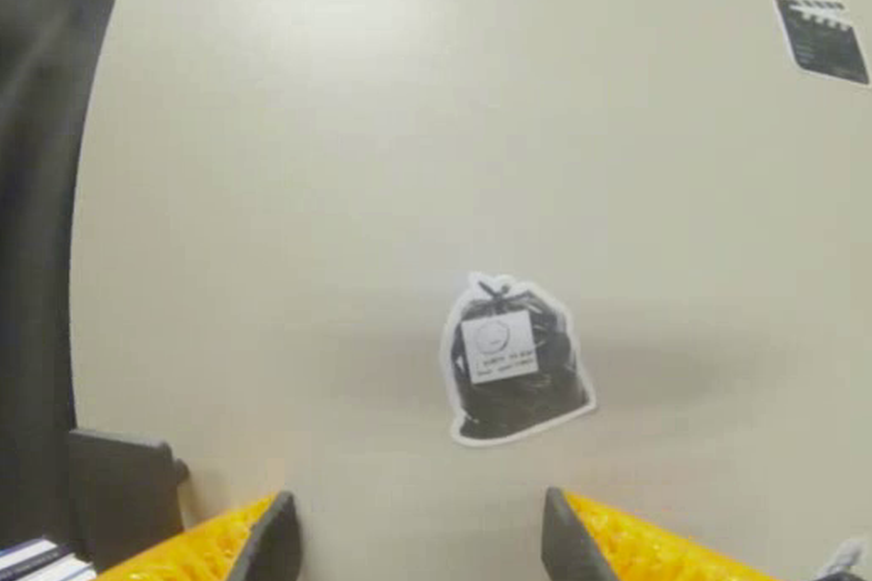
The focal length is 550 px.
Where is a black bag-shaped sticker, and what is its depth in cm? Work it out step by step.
Location: (549, 396)
Opposite edges: (445, 372), (571, 331)
Apparent size = √((571 - 445)² + (372 - 331)²) = 133 px
True size ≈ 3.7 cm
Depth = focal length × true size / apparent size = 550 × 3.7 / 133 = 15.3 cm
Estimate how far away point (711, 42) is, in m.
0.149
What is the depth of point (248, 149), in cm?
15.9
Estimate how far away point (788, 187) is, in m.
0.143
